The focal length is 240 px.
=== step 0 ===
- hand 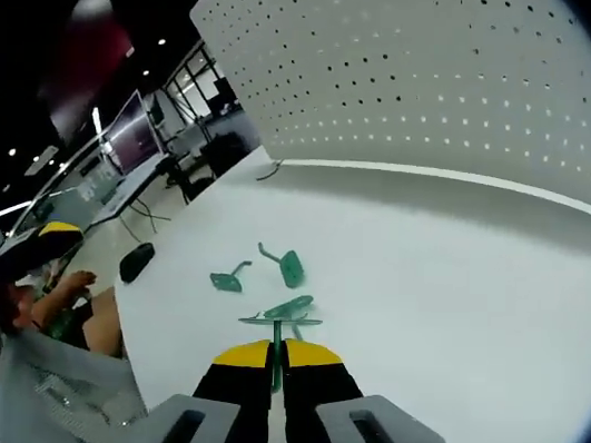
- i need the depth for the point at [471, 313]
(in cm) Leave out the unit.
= 13.0
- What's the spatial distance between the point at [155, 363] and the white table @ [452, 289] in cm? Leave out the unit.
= 31.2
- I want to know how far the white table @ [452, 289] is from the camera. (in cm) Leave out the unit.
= 15.2
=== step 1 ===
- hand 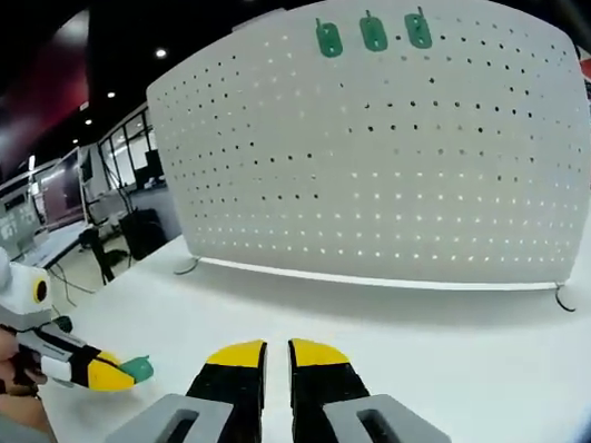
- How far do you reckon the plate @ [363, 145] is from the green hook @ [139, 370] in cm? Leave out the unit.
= 34.3
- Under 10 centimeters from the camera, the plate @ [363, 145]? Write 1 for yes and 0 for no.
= 0
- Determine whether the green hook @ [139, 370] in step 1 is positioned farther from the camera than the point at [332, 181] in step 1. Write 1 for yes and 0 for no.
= 0
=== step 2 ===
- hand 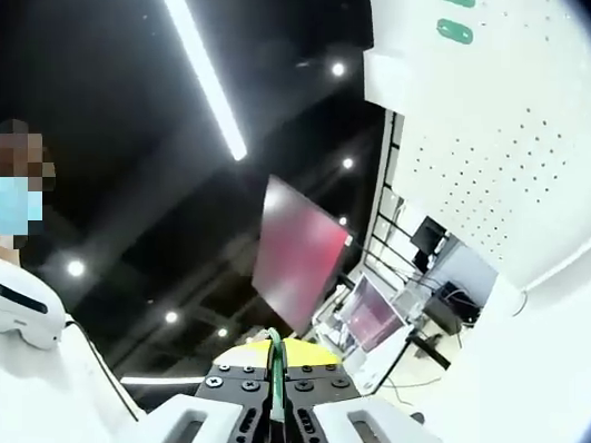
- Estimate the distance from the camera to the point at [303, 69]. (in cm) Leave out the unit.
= 222.9
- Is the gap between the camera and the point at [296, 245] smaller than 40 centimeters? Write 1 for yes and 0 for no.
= 0
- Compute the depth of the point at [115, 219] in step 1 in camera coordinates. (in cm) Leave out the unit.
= 362.9
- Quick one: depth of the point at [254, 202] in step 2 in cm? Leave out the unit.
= 286.1
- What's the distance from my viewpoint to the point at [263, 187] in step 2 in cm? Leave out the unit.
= 283.3
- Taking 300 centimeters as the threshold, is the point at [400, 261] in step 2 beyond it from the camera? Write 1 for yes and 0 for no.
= 1
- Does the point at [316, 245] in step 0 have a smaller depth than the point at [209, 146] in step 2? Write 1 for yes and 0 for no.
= 1
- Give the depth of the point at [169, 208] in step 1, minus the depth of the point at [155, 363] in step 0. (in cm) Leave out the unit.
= 196.6
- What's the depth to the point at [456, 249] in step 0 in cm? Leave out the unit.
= 17.6
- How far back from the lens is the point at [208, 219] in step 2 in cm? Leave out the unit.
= 254.1
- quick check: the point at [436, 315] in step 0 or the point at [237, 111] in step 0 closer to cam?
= point at [436, 315] in step 0
